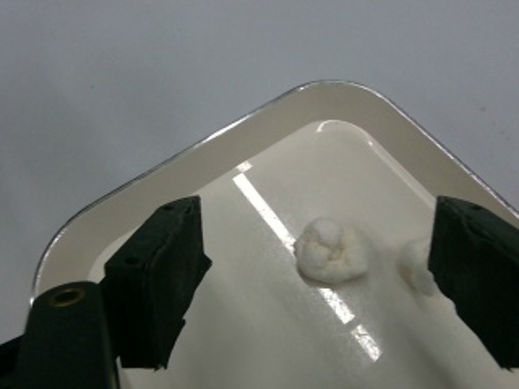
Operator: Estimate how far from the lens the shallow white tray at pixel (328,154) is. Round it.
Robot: about 15 centimeters
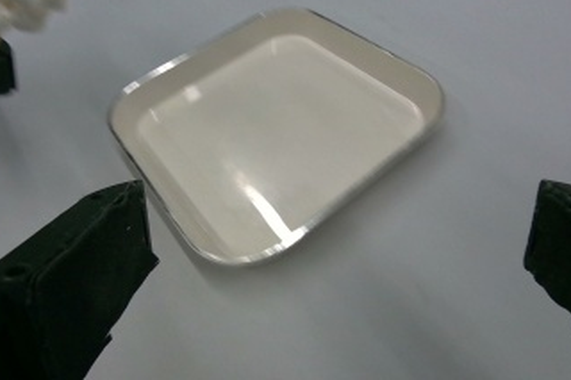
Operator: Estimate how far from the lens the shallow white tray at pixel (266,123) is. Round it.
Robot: about 23 centimeters
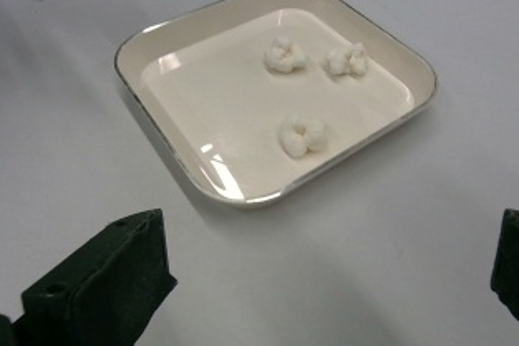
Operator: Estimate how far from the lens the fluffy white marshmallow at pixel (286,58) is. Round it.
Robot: about 22 centimeters
